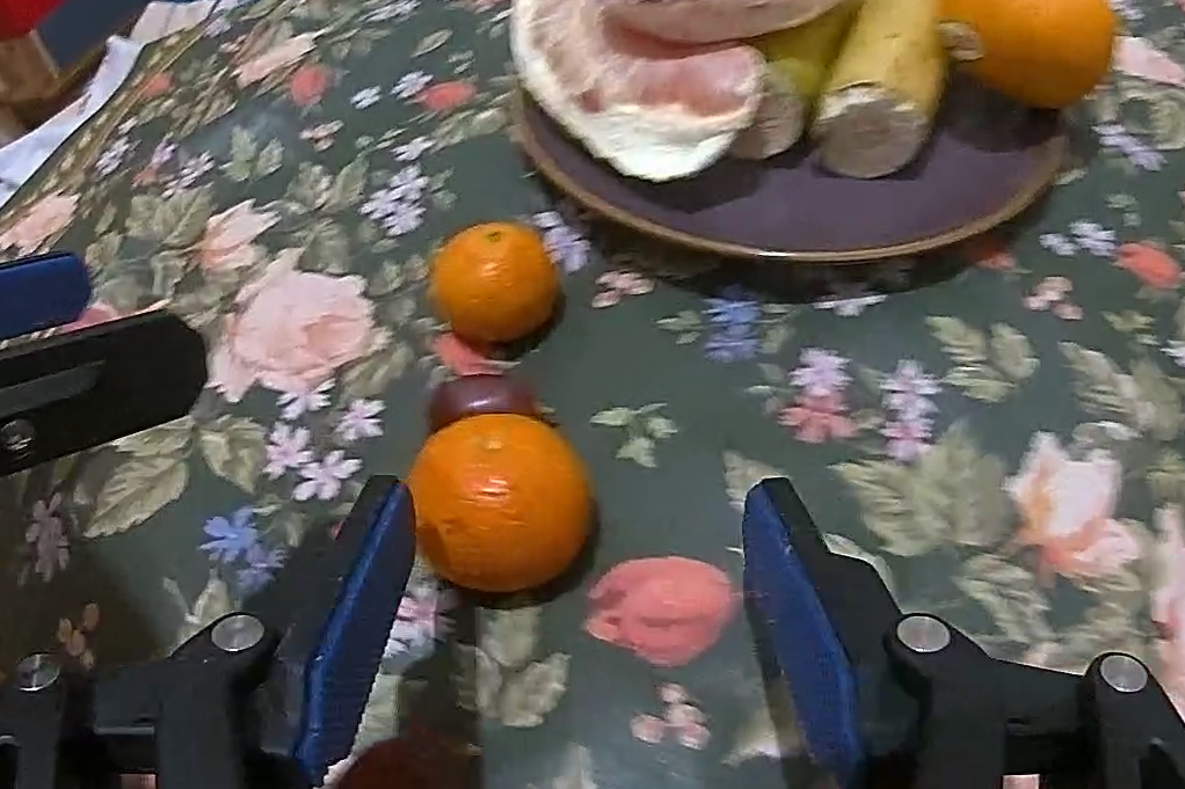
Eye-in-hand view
Please say whether the tangerine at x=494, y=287 appears left or right of the dark round plate at x=990, y=156 in the photo.

left

Measured from the camera, is the big orange at x=501, y=491 closer or farther than the dark round plate at x=990, y=156?

closer

Is the tangerine less than 53 mm wide from edge to edge?

yes

What displacement of the big orange at x=501, y=491, in camera-frame left/right, up/down and forward/back, would make it coincide with the tangerine at x=494, y=287?

7 mm left, 40 mm up, 51 mm forward

